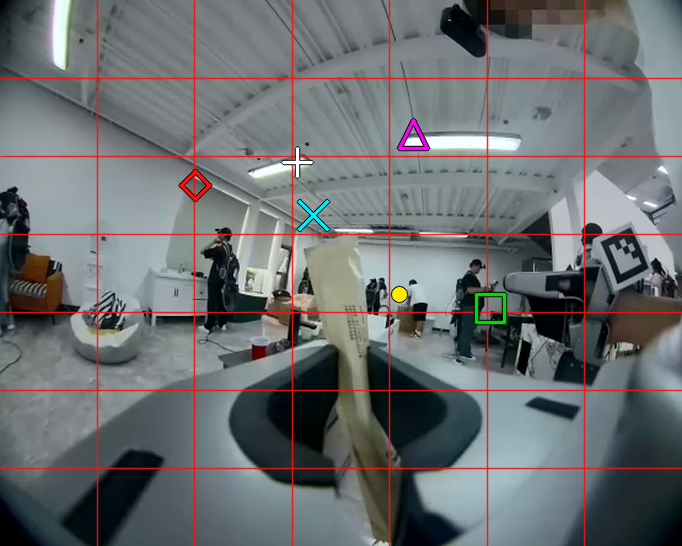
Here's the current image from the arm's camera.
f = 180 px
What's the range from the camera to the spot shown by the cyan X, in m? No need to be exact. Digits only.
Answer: 5.2
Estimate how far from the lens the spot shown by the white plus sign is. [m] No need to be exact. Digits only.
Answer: 2.1
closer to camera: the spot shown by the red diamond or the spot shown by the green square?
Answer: spot shown by the red diamond
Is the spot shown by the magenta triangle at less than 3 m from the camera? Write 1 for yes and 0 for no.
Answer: 1
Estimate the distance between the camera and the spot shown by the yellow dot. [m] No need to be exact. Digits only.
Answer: 5.1
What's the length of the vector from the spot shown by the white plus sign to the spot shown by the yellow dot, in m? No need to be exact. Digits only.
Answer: 4.3
